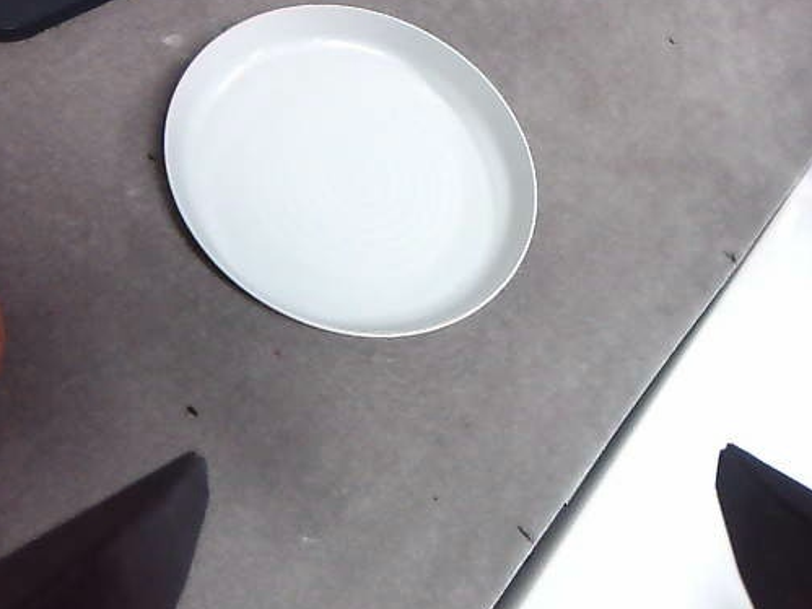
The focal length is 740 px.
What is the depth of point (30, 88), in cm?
34.1
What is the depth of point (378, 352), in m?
0.355
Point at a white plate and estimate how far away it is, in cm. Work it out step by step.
Position in the image: (350, 168)
Endpoints: (177, 84), (525, 258)
Span in the image = sqrt((525 - 177)^2 + (258 - 84)^2) = 389 px
True span ≈ 19.0 cm
Depth = focal length * true span / span in the image = 740 * 19.0 / 389 = 36.1 cm
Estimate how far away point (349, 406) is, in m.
0.340
